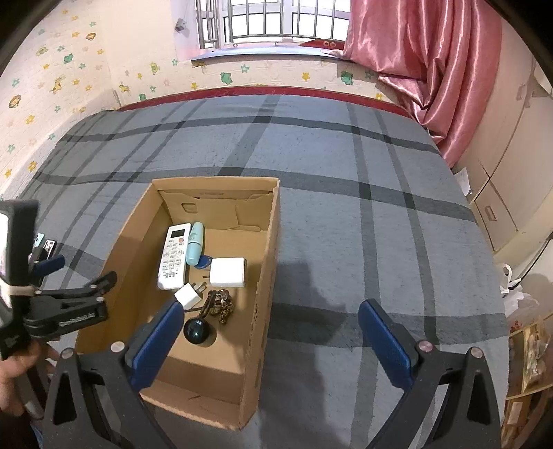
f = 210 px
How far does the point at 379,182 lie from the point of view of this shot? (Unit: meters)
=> Roughly 0.449 m from the viewpoint.
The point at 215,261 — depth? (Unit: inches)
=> Close to 12.2 in.
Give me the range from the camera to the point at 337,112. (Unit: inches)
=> Approximately 25.6 in.
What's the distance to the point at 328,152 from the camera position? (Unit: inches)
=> It's about 20.3 in away.
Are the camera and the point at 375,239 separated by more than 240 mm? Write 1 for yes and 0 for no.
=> 1
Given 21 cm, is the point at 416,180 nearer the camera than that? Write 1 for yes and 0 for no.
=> 0
